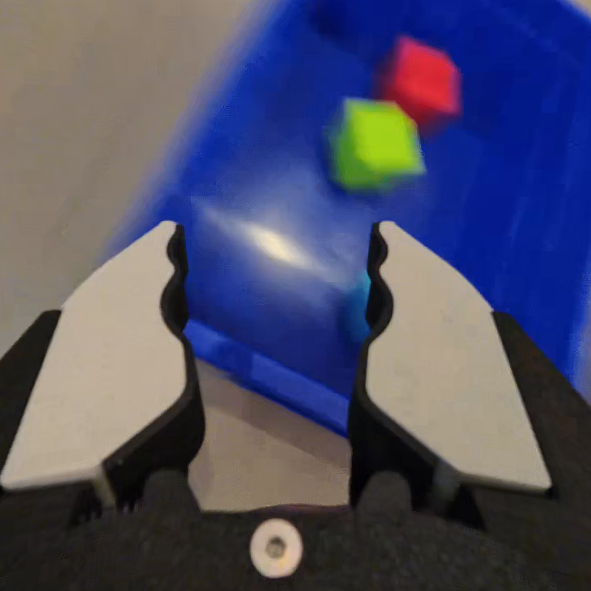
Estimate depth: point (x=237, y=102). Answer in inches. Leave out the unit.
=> 8.0
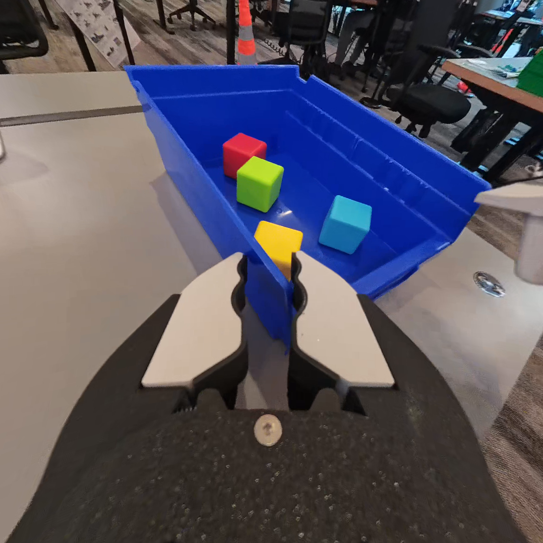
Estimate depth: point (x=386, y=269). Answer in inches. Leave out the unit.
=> 7.3
